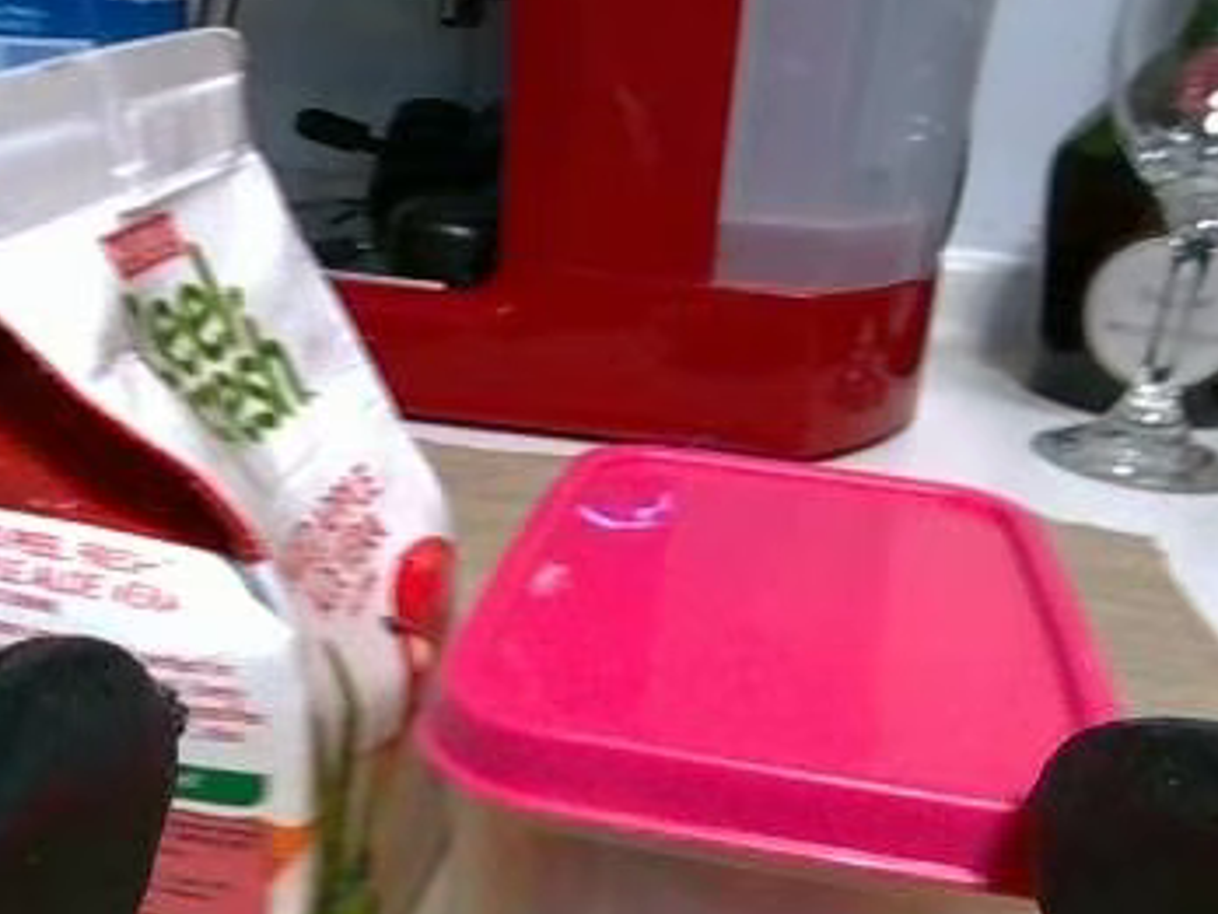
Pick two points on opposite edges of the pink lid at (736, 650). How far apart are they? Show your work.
True span ≈ 5.9 cm
Opposite edges: (477, 607), (1112, 713)
Apparent span = √((1112 − 477)² + (713 − 607)²) = 644 px
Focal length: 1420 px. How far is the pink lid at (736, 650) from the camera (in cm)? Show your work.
Depth = focal length × true span ÷ apparent span = 1420 × 5.9 ÷ 644 = 13.0 cm
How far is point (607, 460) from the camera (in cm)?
17.8
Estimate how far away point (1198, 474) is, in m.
0.43
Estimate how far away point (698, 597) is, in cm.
14.4
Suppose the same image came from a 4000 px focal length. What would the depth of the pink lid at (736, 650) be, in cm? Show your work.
Depth = focal length × true span ÷ apparent span = 4000 × 5.9 ÷ 644 = 36.6 cm
